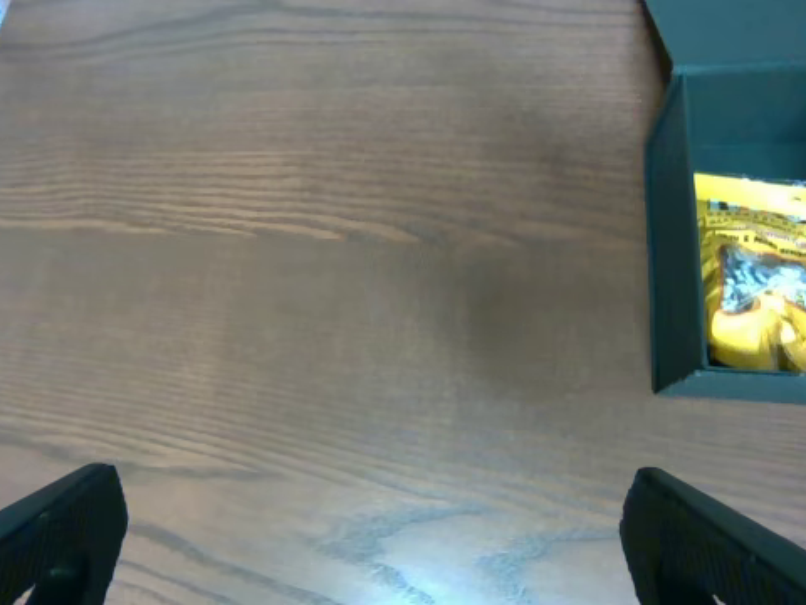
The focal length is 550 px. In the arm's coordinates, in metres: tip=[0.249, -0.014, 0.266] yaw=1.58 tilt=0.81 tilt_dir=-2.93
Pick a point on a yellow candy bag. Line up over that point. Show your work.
Yellow candy bag: at (798, 236)
Spot straight below the gripper: (455, 493)
Gap right in the image ≈ 0.207 m
Gap up in the image ≈ 0.142 m
Image right, in the arm's axes = (cos(yaw), sin(yaw)) = (cos(1.58), sin(1.58)) = (-0.009, 1.000)
Image up, in the arm's axes = (-sin(yaw), cos(yaw)) = (-1.000, -0.009)
Move = gap right * image right + gap up * image up = 0.207 * (-0.009, 1.000) + 0.142 * (-1.000, -0.009) = (-0.144, 0.206) m
Target = tip + move = (0.249, -0.014) + (-0.144, 0.206) = (0.105, 0.192) m
Length of the move = sqrt((-0.144)^2 + 0.206^2) = 0.251 m
Already lined up (within 0.02 m)? 0.251 >= 0.02, so no
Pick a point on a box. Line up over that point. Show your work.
Box: at (779, 110)
Spot straight below the gripper: (455, 493)
Gap right in the image ≈ 0.215 m
Gap up in the image ≈ 0.228 m
Image right, in the arm's axes = (cos(yaw), sin(yaw)) = (cos(1.58), sin(1.58)) = (-0.009, 1.000)
Image up, in the arm's axes = (-sin(yaw), cos(yaw)) = (-1.000, -0.009)
Move = gap right * image right + gap up * image up = 0.215 * (-0.009, 1.000) + 0.228 * (-1.000, -0.009) = (-0.230, 0.213) m
Target = tip + move = (0.249, -0.014) + (-0.230, 0.213) = (0.019, 0.199) m
Length of the move = sqrt((-0.230)^2 + 0.213^2) = 0.313 m
Already lined up (within 0.02 m)? 0.313 >= 0.02, so no
